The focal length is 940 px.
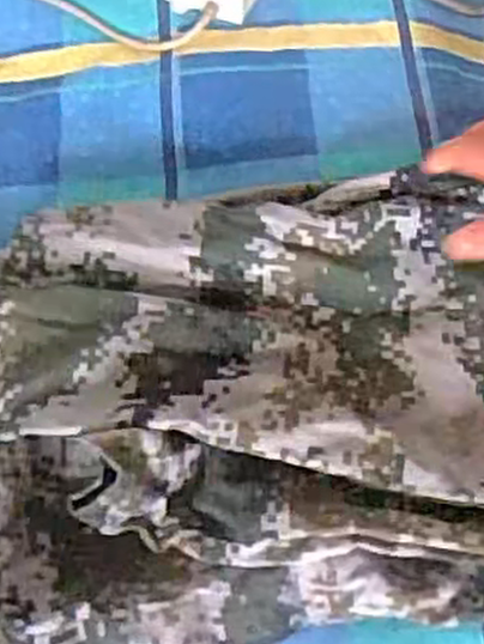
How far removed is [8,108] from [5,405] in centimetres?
25.8

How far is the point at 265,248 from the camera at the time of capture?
0.606 m

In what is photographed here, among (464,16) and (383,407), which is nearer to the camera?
(383,407)

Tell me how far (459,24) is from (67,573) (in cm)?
50.1

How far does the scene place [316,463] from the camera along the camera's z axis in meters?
0.548

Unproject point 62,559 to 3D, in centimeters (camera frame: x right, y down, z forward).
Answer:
(-10.0, 13.3, 57.6)

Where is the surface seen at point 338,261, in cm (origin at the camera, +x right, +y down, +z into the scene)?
(6.3, -3.9, 61.1)

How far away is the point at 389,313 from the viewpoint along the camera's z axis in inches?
24.42

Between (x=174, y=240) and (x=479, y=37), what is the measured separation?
0.331 metres

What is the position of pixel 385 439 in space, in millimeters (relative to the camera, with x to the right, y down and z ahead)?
(84, 68, 556)

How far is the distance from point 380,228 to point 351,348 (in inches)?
3.23

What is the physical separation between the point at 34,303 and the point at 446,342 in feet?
0.850

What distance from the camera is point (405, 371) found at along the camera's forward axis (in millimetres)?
597

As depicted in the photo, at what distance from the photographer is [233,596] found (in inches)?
21.74

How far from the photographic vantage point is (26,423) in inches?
22.40

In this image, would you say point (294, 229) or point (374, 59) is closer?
point (294, 229)

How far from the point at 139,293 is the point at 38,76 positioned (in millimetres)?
233

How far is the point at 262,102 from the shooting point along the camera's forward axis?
693mm

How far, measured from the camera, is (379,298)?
0.619 meters

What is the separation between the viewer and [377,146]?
667mm
